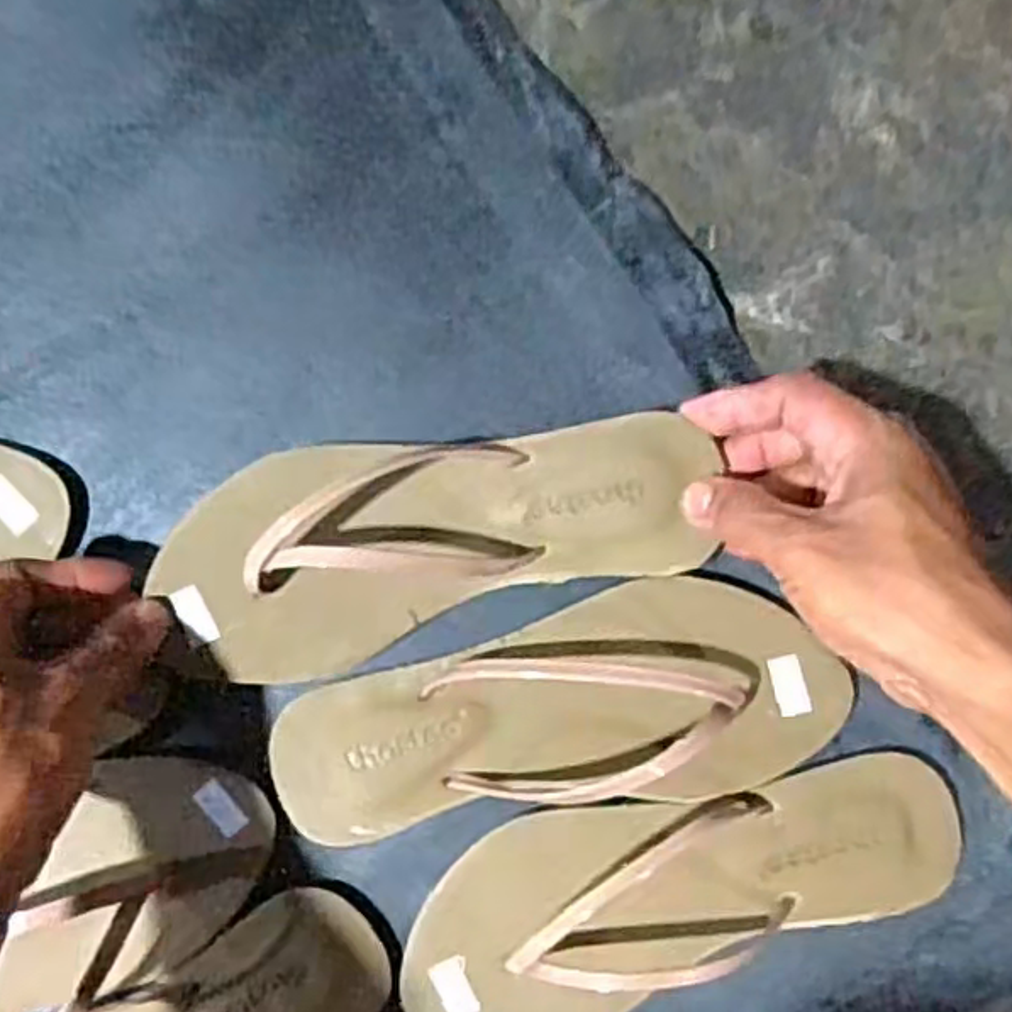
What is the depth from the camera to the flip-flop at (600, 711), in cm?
42.3
